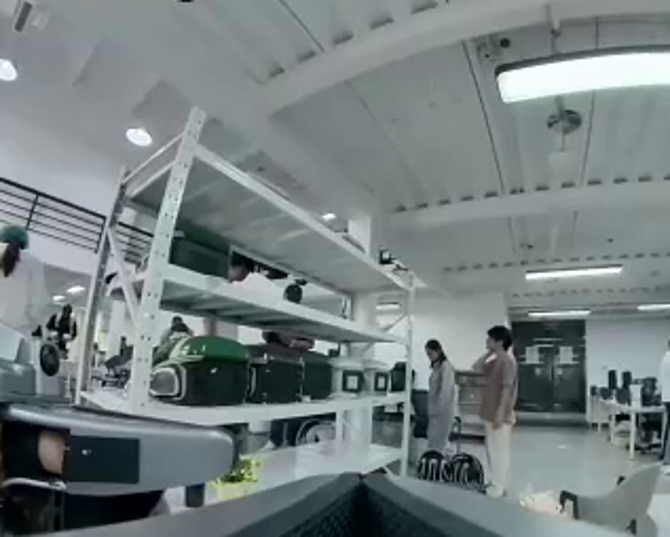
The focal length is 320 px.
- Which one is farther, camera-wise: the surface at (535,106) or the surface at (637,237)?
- The surface at (637,237)
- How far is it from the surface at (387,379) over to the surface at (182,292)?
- Around 6 feet
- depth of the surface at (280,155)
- Around 8 feet
